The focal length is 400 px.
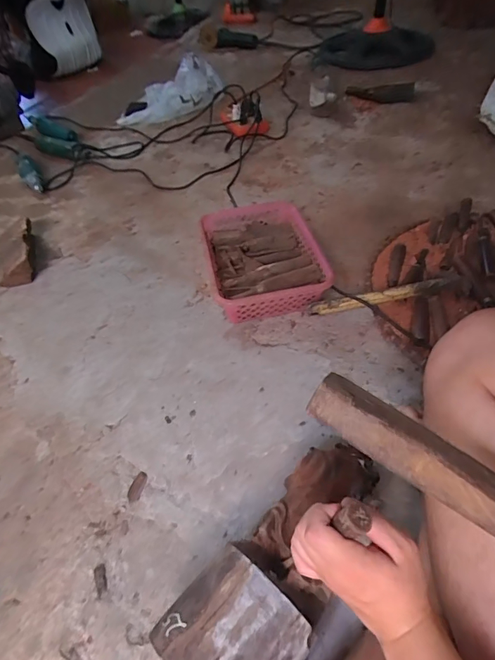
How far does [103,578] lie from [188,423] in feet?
0.75

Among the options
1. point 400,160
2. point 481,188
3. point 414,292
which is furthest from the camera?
point 400,160

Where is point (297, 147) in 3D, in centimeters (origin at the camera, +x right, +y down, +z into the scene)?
(14.6, -52.9, 114.7)

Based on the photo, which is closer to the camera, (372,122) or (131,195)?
(131,195)

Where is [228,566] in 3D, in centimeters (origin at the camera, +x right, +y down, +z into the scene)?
(-1.9, 24.6, 41.2)

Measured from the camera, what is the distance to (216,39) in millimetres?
1484

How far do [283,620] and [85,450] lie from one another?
38.3 cm

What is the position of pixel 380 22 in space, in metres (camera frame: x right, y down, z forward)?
(0.458, -1.057, 1.360)

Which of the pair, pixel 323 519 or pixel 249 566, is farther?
pixel 249 566

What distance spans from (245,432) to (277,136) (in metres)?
0.93

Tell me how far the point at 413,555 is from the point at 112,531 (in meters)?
0.40

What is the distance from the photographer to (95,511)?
563 mm

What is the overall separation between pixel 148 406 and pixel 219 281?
28.6 cm

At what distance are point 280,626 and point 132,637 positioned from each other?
205 mm

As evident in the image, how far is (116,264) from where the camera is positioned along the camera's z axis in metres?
0.90

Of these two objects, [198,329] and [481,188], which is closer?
[198,329]

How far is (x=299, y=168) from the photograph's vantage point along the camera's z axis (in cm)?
110.2

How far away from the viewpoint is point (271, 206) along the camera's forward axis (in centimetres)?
90.9

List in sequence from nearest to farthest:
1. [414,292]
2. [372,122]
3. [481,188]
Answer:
[414,292]
[481,188]
[372,122]

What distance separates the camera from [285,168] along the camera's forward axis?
111.1 cm

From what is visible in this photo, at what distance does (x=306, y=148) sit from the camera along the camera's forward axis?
3.762 ft

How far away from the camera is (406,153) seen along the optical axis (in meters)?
1.09

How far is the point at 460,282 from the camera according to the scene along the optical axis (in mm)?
744
